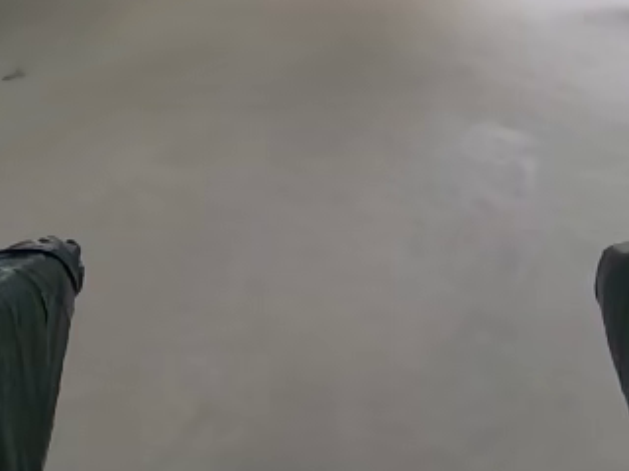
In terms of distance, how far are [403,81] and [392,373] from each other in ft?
0.345

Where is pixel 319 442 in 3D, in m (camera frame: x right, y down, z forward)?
(0.000, 0.039, 0.151)

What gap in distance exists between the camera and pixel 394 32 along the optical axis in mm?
255

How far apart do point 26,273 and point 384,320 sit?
10.1 cm

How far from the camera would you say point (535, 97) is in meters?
0.234

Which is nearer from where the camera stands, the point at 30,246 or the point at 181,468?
the point at 30,246

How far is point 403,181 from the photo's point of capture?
20.6 cm

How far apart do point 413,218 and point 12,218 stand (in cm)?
9.9

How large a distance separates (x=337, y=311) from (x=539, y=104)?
0.326ft

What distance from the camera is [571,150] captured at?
218 mm

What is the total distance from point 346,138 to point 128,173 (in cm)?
6.0

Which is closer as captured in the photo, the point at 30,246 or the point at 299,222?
the point at 30,246

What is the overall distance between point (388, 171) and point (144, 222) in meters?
0.065

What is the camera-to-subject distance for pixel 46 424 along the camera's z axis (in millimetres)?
88

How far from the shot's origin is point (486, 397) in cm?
15.9

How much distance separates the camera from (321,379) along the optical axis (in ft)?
0.528

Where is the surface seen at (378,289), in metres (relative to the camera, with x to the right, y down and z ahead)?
(0.014, 0.012, 0.180)

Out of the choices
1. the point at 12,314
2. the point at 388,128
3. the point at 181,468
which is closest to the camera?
the point at 12,314

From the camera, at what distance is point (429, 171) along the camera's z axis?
20.9 centimetres

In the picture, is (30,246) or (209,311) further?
(209,311)

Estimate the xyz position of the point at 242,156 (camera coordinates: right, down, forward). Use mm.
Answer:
(-20, -21, 209)

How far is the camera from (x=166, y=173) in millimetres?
202

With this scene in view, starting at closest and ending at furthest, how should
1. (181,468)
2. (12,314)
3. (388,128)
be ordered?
1. (12,314)
2. (181,468)
3. (388,128)
